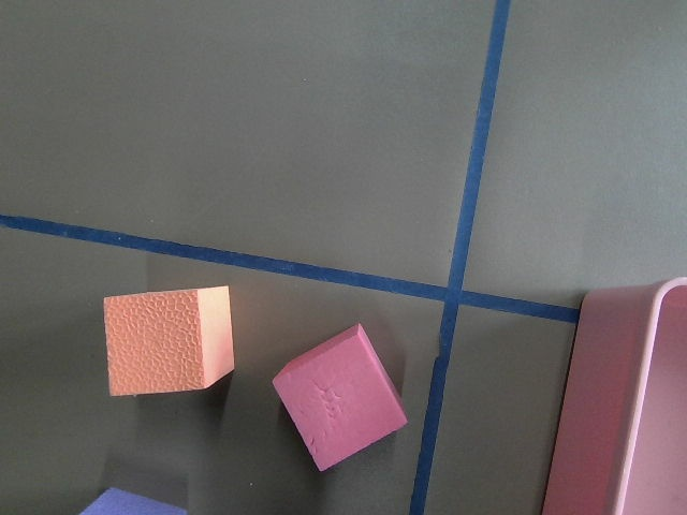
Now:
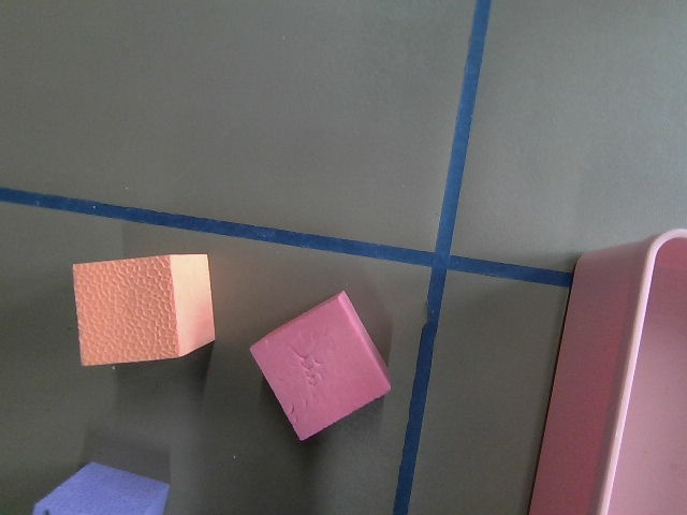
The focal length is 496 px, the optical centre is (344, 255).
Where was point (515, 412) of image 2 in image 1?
[524, 443]
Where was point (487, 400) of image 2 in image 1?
[497, 431]
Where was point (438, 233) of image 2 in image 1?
[451, 269]
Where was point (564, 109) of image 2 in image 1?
[571, 153]
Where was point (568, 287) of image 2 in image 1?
[575, 322]
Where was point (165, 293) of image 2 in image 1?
[192, 327]
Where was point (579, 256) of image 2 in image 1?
[585, 294]
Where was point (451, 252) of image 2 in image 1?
[463, 288]
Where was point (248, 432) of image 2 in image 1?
[265, 460]
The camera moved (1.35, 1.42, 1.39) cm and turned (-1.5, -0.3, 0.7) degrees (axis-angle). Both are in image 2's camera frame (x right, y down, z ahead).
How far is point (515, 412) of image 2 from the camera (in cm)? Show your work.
In image 1: (524, 443)
Lens distortion: small
Without the rotation = (524, 443) rotated by (1.5, 0.3, -0.7) degrees = (527, 426)
Shift in y = 426 - 412 = 14 px
Pixels from centre = 426 - 255 = 171 px
Depth = (focal length × move down - pixels from centre × move ahead) / shift = (496 × 1.42 - 171 × 1.39) / 14 = (704.32 - 237.69) / 14 = 466.63 / 14 = 33.3 cm
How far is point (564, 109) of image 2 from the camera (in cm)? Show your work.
In image 1: (571, 153)
Lens distortion: small
Without the rotation = (571, 153) rotated by (1.5, 0.3, -0.7) degrees = (574, 136)
Shift in y = 136 - 109 = 27 px
Pixels from centre = 136 - 255 = -119 px
Depth = (focal length × move down - pixels from centre × move ahead) / shift = (496 × 1.42 - (-119) × 1.39) / 27 = (704.32 - (-165.41)) / 27 = 869.73 / 27 = 32.2 cm
